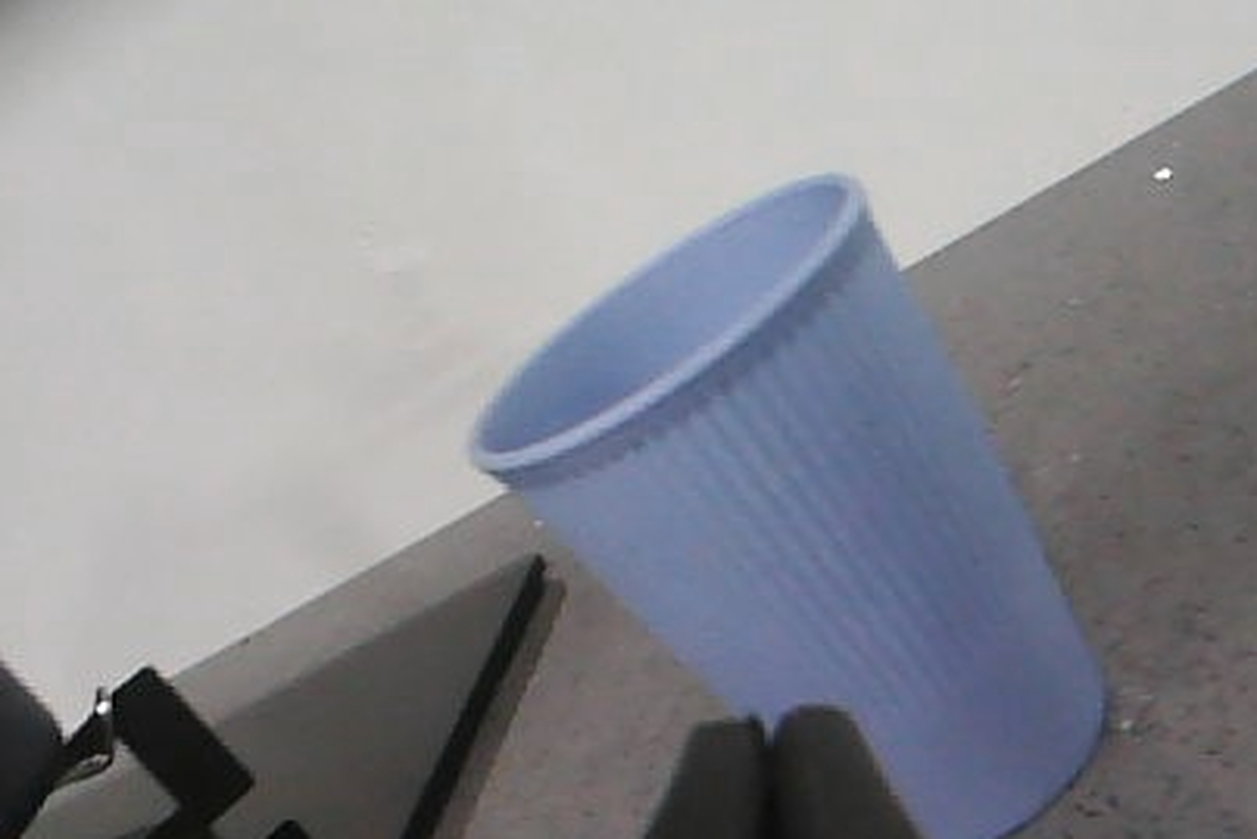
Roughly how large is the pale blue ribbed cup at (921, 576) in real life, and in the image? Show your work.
Real size ≈ 12.4 cm
Edges: (627, 282), (1094, 750)
Size in the image = √((1094 - 627)² + (750 - 282)²) = 661 px
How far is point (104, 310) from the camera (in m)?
0.622
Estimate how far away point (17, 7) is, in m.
0.577
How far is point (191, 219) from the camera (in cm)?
60.3
